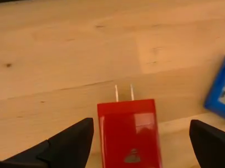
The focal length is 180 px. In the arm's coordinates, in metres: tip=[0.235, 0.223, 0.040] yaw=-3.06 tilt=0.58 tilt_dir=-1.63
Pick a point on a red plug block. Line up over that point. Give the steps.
Red plug block: pixel (129, 136)
Spot straight below the gripper: (135, 127)
Error right in the picture ~ -0.004 m
Error up in the picture ~ -0.006 m
Picture right, in the arm's axes = (cos(yaw), sin(yaw)) = (cos(-3.06), sin(-3.06)) = (-0.997, -0.082)
Picture up, in the arm's axes = (-sin(yaw), cos(yaw)) = (0.082, -0.997)
Move = error right * picture right + error up * picture up = -0.004 * (-0.997, -0.082) + (-0.006) * (0.082, -0.997) = (0.003, 0.006) m
Goal = tip + move = (0.235, 0.223) + (0.003, 0.006) = (0.238, 0.229) m
Length of the move = sqrt(0.003**2 + 0.006**2) = 0.007 m
Already lined up (within 0.02 m)? 0.007 < 0.02, so yes
